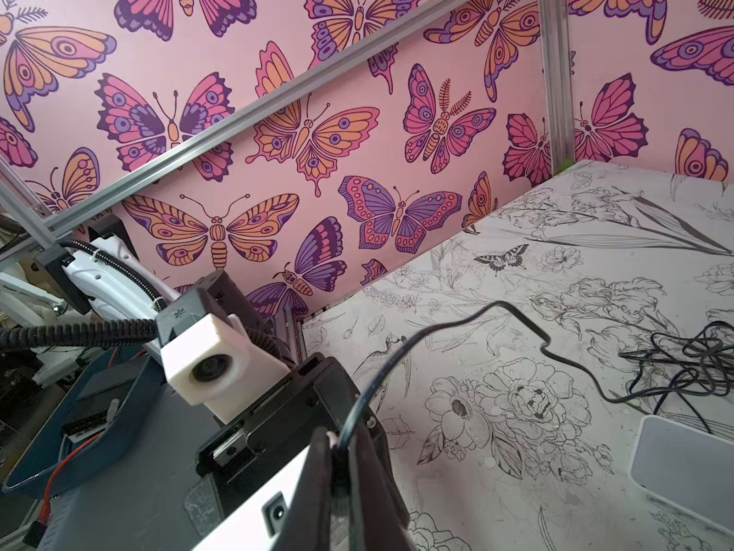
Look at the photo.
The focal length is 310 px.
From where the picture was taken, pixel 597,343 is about 41cm away.
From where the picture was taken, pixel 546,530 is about 30cm away.
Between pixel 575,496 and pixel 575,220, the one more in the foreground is pixel 575,496.
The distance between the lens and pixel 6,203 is 47cm.
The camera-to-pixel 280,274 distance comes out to 69cm.
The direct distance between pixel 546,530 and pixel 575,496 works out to 4cm.
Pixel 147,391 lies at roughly 62cm from the camera.
